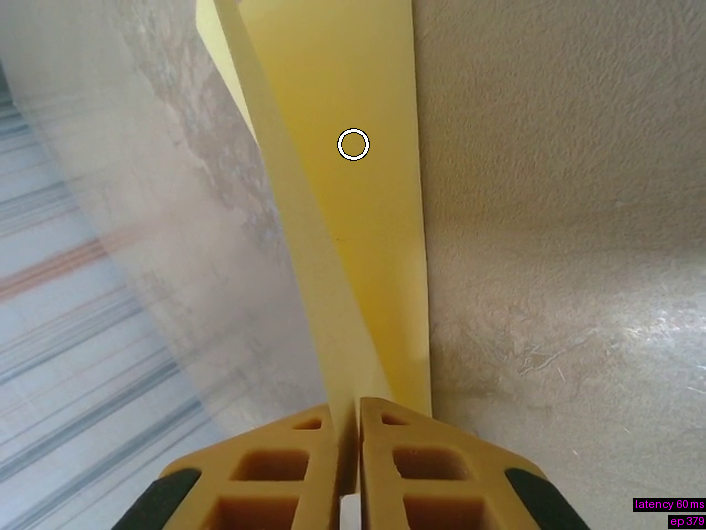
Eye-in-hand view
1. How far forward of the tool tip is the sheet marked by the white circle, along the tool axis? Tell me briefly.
6.0cm ahead.
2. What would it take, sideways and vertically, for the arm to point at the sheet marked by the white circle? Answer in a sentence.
Move the gripper 0.1cm to the left and 4.6cm up.
